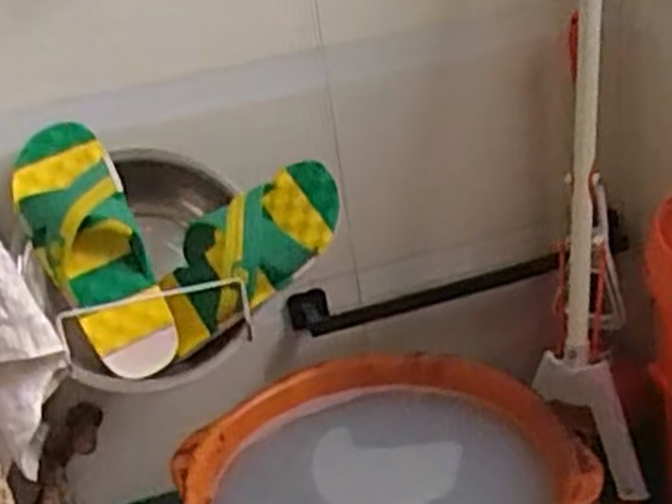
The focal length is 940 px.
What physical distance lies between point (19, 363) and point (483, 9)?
0.656m

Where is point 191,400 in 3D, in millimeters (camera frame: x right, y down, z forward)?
(-180, 186, 1185)

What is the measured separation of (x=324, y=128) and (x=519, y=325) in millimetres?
346

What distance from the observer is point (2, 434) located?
901mm

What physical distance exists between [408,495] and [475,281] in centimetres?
33.6

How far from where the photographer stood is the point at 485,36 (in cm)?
111.1

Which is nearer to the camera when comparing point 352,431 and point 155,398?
point 352,431

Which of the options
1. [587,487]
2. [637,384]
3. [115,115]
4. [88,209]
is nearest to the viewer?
[587,487]

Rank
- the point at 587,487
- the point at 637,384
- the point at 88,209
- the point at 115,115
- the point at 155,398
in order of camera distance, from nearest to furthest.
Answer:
the point at 587,487 → the point at 88,209 → the point at 115,115 → the point at 155,398 → the point at 637,384

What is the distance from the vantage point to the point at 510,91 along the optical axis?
3.796ft

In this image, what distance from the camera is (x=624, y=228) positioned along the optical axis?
1.214m

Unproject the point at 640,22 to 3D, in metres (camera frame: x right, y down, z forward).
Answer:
(0.353, -0.266, 1.081)

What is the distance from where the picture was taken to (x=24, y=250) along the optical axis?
0.971 m

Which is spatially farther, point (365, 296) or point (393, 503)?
point (365, 296)

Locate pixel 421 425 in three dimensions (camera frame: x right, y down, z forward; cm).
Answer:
(9.0, 18.3, 99.2)

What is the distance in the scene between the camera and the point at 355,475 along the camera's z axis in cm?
96.3

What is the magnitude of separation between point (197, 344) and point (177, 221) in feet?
0.462

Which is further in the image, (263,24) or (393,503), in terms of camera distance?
(263,24)

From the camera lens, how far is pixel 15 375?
2.818ft

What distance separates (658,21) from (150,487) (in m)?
0.838

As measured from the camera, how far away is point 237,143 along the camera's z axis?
1.078 m

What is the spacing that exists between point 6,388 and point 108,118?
0.315 metres

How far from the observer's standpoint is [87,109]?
1.011 meters
